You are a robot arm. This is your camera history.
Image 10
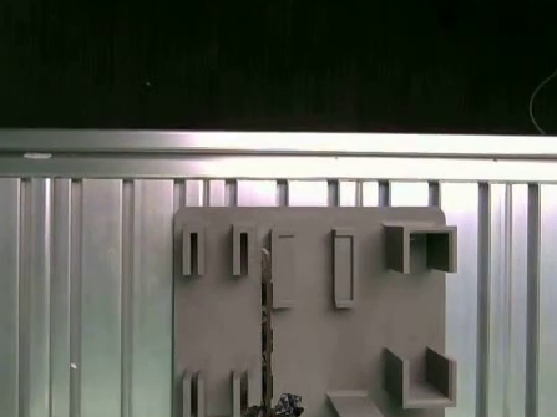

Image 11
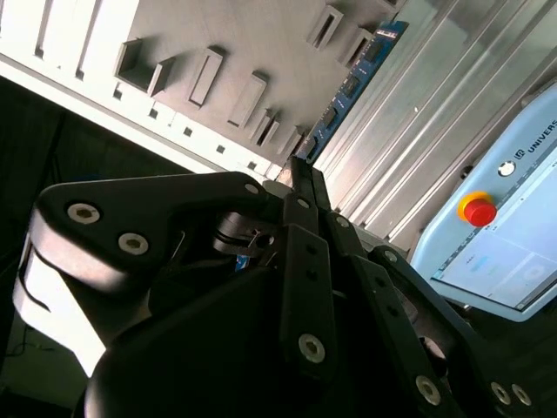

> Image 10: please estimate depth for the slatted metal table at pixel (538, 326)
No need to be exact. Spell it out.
Forty centimetres
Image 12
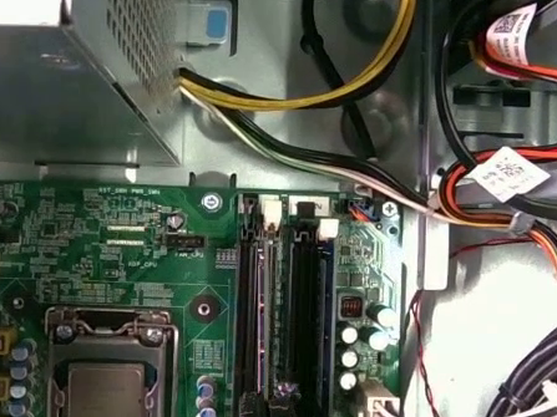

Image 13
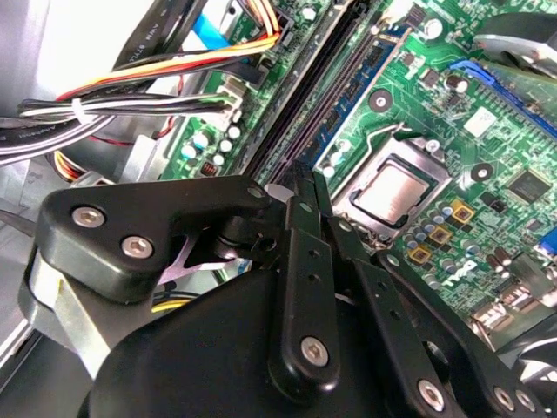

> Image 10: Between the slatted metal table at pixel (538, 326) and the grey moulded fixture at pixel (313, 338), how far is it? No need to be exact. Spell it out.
Eighteen centimetres
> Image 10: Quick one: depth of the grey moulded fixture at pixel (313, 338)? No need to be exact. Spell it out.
Thirty-eight centimetres
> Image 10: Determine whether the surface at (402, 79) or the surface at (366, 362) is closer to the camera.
The surface at (366, 362)
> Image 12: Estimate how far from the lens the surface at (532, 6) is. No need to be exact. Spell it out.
Fifteen centimetres
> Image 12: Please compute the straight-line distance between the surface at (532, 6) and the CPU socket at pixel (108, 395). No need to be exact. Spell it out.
Twenty centimetres
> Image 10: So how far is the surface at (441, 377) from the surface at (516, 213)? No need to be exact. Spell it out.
Fourteen centimetres
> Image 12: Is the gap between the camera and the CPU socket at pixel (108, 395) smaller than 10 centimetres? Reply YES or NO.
NO
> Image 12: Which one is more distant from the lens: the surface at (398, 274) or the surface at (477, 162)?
The surface at (398, 274)
